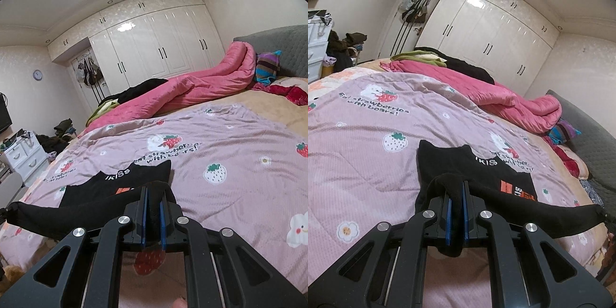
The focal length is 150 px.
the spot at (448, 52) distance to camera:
2.118 meters
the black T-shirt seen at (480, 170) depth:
0.407 meters
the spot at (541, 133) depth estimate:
1.403 meters
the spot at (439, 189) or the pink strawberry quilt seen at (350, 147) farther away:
The pink strawberry quilt seen at (350, 147)
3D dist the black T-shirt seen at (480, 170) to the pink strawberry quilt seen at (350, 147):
0.337 meters
